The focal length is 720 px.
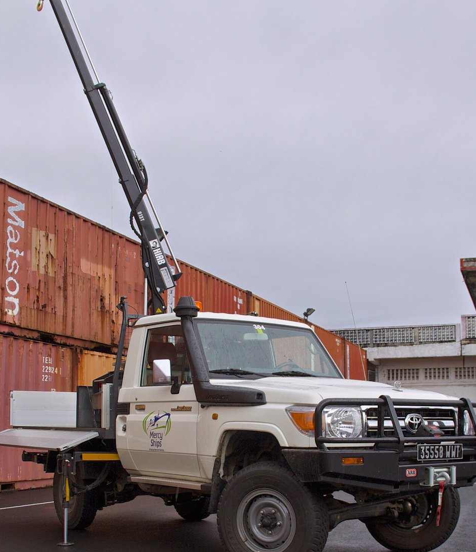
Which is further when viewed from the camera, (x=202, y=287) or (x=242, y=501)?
(x=202, y=287)

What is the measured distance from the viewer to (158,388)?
645 centimetres

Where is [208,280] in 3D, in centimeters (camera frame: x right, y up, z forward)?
(-72, -11, 1771)

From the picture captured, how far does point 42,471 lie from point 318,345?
7.45 m

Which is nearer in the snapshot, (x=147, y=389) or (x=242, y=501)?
(x=242, y=501)

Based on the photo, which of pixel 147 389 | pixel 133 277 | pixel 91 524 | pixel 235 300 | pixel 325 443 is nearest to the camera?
pixel 325 443

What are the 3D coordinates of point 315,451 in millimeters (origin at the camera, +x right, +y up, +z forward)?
(543, -1235, 5067)

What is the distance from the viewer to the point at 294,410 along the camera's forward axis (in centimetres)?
527

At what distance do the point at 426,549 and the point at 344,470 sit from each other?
6.04ft

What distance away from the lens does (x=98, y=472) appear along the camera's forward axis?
23.9ft

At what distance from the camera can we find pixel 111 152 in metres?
10.7

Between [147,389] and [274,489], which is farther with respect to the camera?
[147,389]

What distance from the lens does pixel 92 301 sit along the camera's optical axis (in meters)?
14.2

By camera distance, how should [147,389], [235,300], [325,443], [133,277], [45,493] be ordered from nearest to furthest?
1. [325,443]
2. [147,389]
3. [45,493]
4. [133,277]
5. [235,300]

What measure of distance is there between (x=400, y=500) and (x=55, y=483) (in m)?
3.80

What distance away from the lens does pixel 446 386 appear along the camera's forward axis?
35.3 m

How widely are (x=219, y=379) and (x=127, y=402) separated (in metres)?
1.21

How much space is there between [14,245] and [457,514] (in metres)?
8.92

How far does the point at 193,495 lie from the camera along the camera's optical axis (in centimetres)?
684

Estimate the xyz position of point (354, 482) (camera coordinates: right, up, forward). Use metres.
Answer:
(0.82, -1.45, 5.07)

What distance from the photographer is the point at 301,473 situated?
5.12 meters

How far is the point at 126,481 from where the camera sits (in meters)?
7.14

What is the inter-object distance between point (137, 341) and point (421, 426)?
2.81 metres
